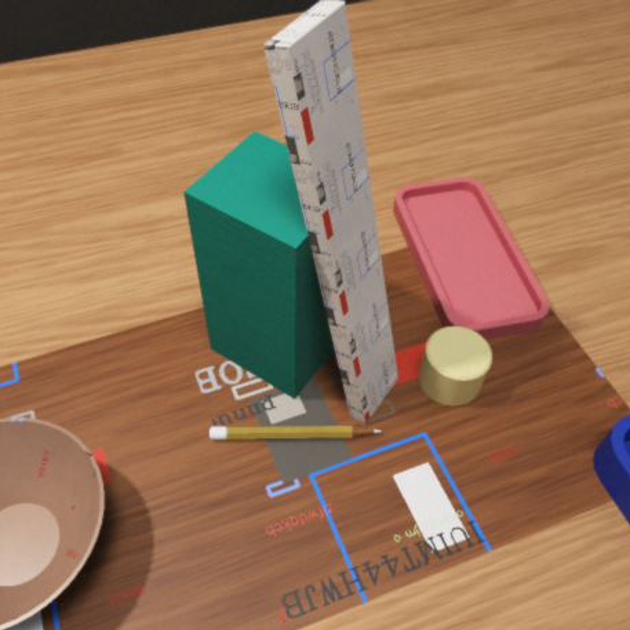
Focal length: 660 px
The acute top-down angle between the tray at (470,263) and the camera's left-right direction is 77°.
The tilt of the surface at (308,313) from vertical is 0°.
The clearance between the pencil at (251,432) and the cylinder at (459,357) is 4.2 centimeters.
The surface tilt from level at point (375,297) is 76°.
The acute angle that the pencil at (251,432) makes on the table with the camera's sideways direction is 2°.
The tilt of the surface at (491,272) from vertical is 90°.
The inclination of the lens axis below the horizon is 52°.
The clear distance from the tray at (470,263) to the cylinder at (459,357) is 1.3 centimeters.
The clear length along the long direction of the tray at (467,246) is 13.5 centimeters.
